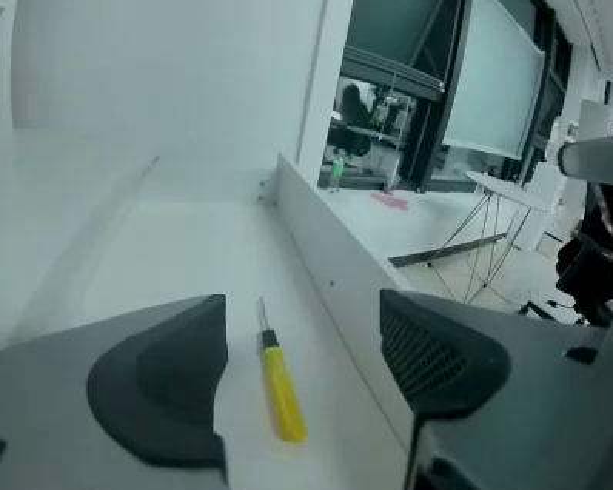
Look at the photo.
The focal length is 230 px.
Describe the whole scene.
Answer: A gripper with two dark fingers is held over a white surface with a low raised edge, where a yellow-handled screwdriver lies. To the right are dark-framed windows with blinds, a white ledge with a bottle on it, and a small round white table with thin metal legs.
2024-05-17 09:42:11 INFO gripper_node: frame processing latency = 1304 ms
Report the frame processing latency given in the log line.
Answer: 1304 ms
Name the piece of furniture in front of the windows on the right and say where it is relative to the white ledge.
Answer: A round white table, next to the ledge
So how far is the screwdriver at <279, 392> from the surface at <307, 356>? Measure in cm. Number only.
Answer: 4.6
Which is further into the scene, the screwdriver at <279, 392> or the surface at <373, 191>?
Answer: surface at <373, 191>
What's the range from the camera to the surface at <307, 356>? Measure in cm. Number only.
Answer: 22.6
Depth of the surface at <111, 120> from the viewer? Measure in cm. Number only.
Answer: 49.7
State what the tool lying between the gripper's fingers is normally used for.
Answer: Turning screws
